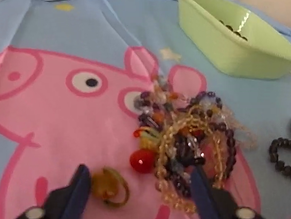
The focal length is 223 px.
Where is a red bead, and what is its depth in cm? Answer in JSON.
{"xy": [142, 161], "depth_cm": 13.5}
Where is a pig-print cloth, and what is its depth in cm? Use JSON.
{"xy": [27, 143], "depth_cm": 12.9}
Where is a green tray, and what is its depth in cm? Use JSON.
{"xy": [226, 45], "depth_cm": 21.6}
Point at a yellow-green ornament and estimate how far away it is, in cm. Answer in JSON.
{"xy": [108, 187], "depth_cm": 12.3}
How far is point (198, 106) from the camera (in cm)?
18.7
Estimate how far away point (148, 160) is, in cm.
13.6
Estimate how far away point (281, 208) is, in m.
0.144
